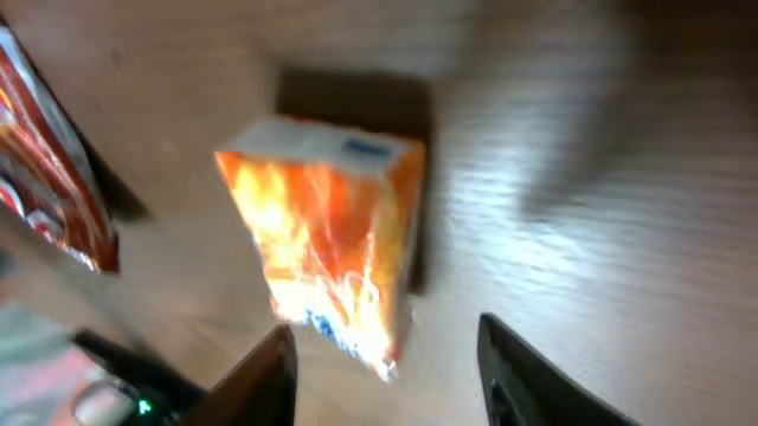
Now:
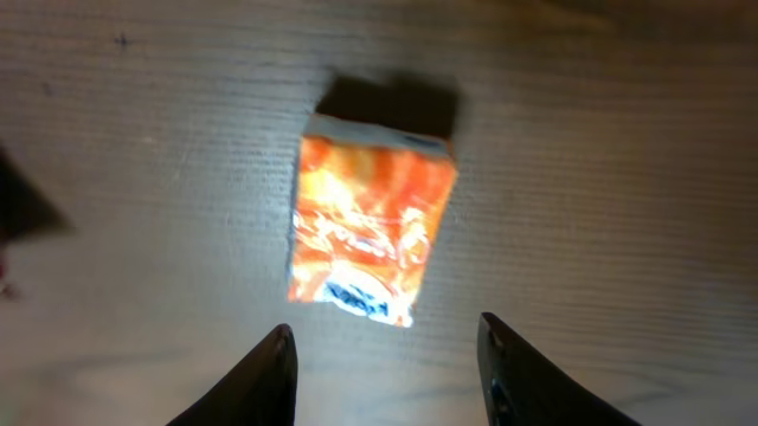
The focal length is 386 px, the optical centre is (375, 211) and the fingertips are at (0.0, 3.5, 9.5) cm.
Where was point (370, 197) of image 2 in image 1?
[292, 224]
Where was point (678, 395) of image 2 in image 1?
out of view
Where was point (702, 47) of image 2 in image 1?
out of view
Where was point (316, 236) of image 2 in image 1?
[275, 256]
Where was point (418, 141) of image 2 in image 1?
[359, 148]
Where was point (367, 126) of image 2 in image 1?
[311, 128]
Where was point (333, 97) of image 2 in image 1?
[284, 93]
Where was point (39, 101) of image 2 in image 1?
[96, 114]
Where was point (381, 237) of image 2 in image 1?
[323, 270]
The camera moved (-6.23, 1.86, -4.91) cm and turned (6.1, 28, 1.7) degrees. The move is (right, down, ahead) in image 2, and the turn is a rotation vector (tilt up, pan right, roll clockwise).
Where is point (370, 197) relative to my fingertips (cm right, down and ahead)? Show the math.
Same point in image 1: (292, 224)
Lens distortion: small
Corrected for the turn = (292, 224) rotated by (-6.1, -28, -1.7) degrees = (48, 283)
Shift in x = 48 - 370 = -322 px
Pixels from centre = 48 - 375 = -327 px
Depth = (focal length × move right - pixels from centre × move ahead) / shift = (386 × (-6.23) - (-327) × (-4.91)) / (-322) = (-2404.78 - 1605.57) / (-322) = -4010.35 / (-322) = 12.5 cm
Right of the camera = (x - centre x) × depth / focal length = (370 - 375) × 12.5 / 386 = -0.2 cm
Down from the camera = (y - centre y) × depth / focal length = (197 - 211) × 12.5 / 386 = -0.5 cm
Offset = (right, down, depth) - fingertips = (-0.2, -0.5, 12.5) - (0.0, 3.5, 9.5) = (-0.2, -4.0, 3.0) cm
Would closing now pinch that exact spot? no
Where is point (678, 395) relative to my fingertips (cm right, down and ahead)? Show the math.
Same point in image 1: out of view, so can't triangulate
Depth ≈ 21.7 cm
Right of the camera ≈ 17.3 cm
Down from the camera ≈ 10.5 cm
Offset = (right, down, depth) - fingertips = (17.3, 10.5, 21.7) - (0.0, 3.5, 9.5) = (17.3, 7.0, 12.2) cm
Would closing now pinch that exact spot? no
